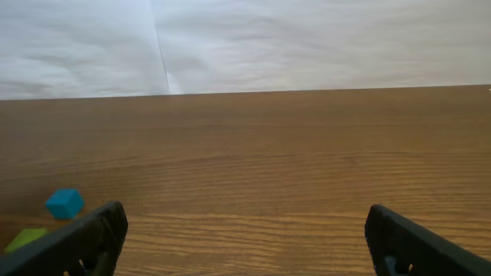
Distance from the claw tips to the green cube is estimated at 29 cm.
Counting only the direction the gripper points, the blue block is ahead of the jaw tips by 16 cm.
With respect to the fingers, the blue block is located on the left.
